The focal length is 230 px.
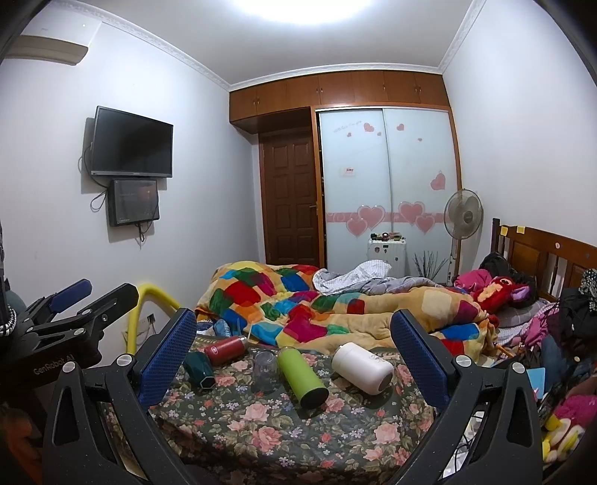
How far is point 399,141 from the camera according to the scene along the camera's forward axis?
201.3cm

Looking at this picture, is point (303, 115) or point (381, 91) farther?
point (303, 115)

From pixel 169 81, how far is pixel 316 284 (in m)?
2.043

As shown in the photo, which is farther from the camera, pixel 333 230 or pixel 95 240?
pixel 333 230

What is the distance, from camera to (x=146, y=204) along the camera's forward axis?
1323 millimetres

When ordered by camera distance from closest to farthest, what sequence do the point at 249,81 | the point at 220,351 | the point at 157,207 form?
the point at 220,351 < the point at 157,207 < the point at 249,81

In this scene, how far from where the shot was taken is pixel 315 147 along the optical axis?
2268 mm

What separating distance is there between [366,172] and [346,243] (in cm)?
77.8

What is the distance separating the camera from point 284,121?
2.594 metres

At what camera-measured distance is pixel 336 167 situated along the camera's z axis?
2.279 m

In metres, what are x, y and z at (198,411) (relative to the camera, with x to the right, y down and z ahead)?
(-0.210, 0.374, 0.394)

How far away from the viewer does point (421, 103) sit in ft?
5.964

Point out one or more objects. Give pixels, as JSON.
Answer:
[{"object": "red plush toy", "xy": [500, 294]}, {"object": "wooden headboard", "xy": [541, 253]}]

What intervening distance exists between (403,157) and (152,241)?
2.401 metres

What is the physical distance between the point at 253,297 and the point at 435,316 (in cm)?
80.1

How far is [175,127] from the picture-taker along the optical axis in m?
1.611

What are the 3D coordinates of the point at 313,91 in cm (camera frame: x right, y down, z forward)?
(25.3, -171.8, 212.7)

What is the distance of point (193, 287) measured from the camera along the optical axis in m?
1.927
